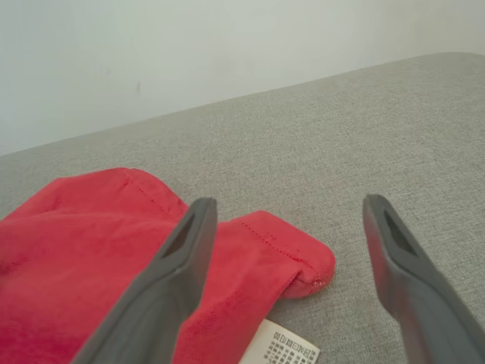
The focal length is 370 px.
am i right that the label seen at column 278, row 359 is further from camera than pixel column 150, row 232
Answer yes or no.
No.

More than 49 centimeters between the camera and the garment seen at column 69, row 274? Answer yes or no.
No.

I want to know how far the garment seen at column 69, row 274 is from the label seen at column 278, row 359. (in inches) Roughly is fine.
5 inches.

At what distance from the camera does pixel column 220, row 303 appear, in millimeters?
177 millimeters.

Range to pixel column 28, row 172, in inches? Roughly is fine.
16 inches.

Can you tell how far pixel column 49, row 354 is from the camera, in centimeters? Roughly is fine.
19 centimeters.

